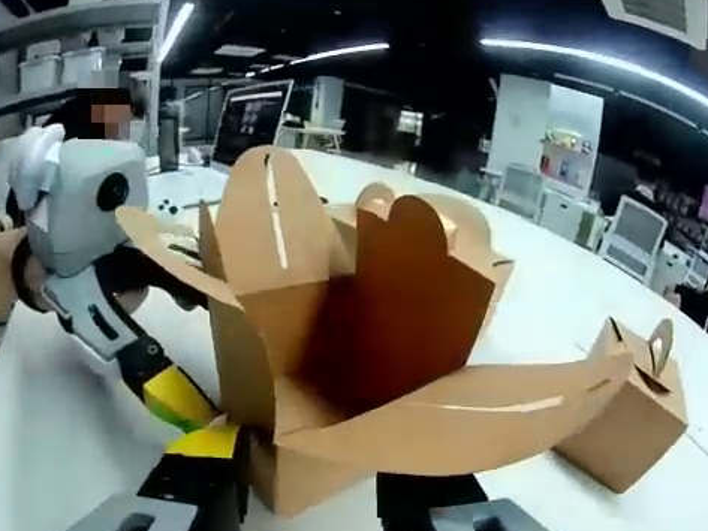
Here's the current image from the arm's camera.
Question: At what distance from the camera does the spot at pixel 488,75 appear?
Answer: 428 centimeters.

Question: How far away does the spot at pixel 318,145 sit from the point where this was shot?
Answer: 546 centimeters.

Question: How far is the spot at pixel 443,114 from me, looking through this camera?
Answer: 472 centimeters.

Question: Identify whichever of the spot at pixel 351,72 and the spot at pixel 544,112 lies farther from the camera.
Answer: The spot at pixel 351,72.

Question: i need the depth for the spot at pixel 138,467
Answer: 12 centimeters.

